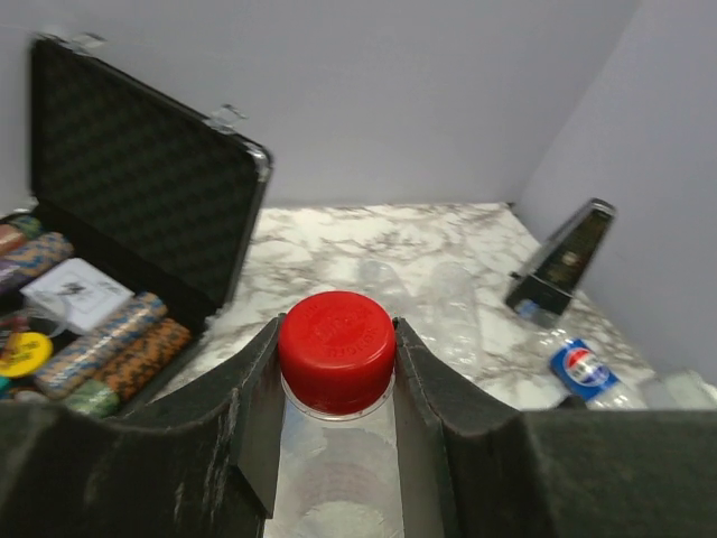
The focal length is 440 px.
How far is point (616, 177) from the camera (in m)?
0.790
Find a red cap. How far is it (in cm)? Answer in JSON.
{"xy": [337, 339], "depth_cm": 12.1}
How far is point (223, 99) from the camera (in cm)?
58.5
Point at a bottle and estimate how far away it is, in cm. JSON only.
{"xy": [588, 378], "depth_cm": 59.1}
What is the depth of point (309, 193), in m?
0.759
